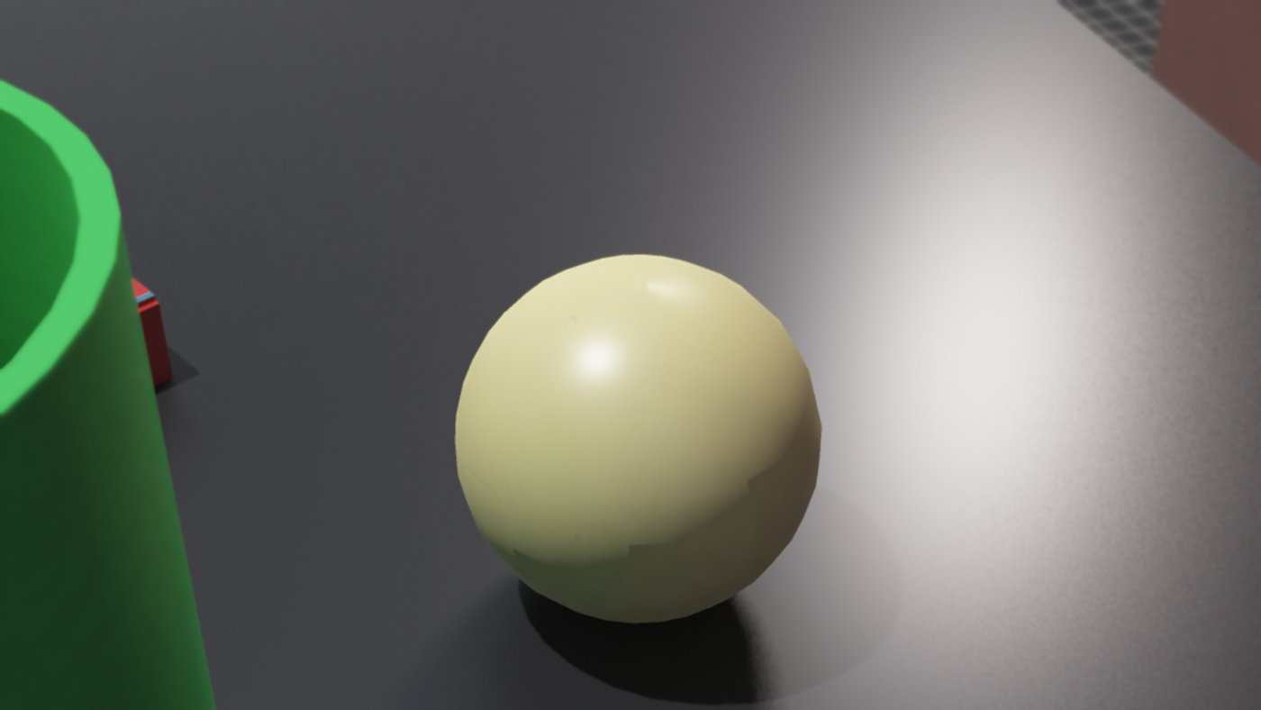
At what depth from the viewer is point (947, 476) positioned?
26.7cm

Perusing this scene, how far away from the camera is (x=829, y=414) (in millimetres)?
279

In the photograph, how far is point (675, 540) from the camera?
0.22 m

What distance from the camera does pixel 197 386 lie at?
28.6cm

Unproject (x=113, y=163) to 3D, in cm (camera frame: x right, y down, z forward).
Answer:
(-9.5, -3.5, 34.2)

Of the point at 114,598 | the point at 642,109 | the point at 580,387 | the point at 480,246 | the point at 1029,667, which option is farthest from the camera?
the point at 642,109

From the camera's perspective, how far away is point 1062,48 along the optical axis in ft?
1.24

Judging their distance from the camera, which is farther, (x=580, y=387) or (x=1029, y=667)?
(x=1029, y=667)

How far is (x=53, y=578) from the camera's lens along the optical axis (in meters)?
0.14

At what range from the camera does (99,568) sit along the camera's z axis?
0.14 metres

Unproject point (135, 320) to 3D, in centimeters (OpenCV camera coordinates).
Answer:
(-4.0, -0.3, 14.9)

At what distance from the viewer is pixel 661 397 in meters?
0.21

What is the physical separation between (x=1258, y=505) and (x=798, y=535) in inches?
2.57

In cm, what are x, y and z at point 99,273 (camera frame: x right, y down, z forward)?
(-4.0, -0.6, 13.9)

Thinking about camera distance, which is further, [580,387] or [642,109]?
[642,109]

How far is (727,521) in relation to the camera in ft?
0.72

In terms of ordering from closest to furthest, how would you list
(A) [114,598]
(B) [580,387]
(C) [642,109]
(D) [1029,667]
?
1. (A) [114,598]
2. (B) [580,387]
3. (D) [1029,667]
4. (C) [642,109]

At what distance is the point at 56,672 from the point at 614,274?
0.10m

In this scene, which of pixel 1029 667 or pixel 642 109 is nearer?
pixel 1029 667

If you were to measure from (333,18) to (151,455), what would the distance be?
0.25 metres

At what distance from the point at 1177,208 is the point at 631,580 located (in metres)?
0.15

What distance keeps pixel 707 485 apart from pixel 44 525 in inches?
3.82
